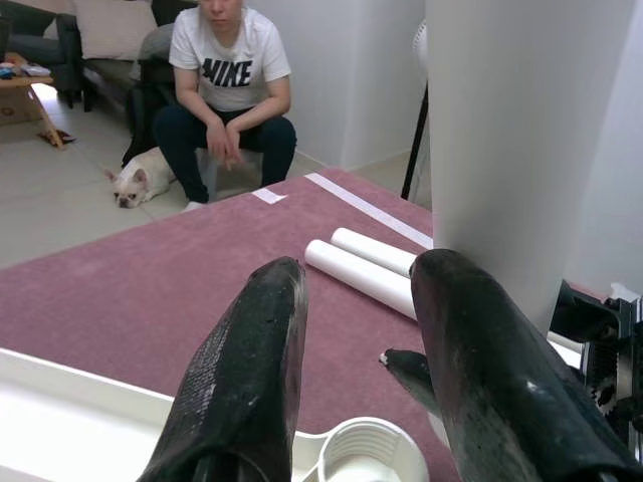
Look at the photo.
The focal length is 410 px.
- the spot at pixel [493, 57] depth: 0.084 m
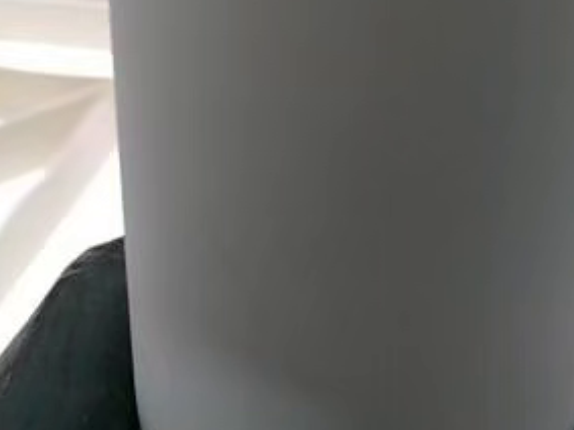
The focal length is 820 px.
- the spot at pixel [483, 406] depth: 0.055 m
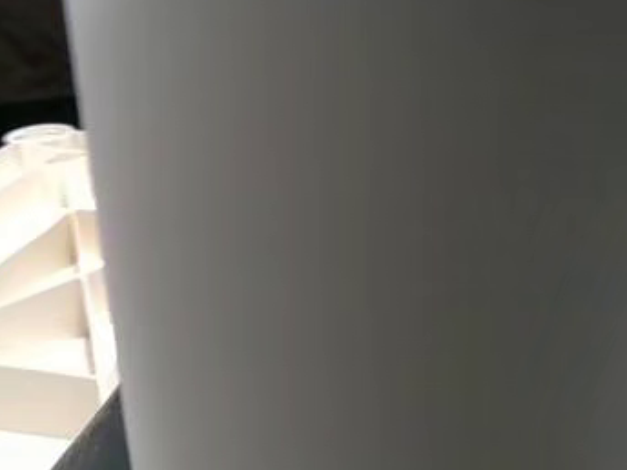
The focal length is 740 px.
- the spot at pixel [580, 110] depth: 0.051 m
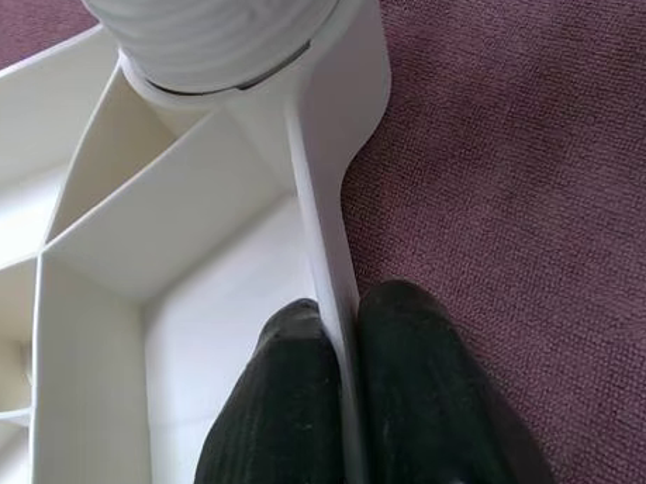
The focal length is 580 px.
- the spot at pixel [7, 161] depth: 0.184 m
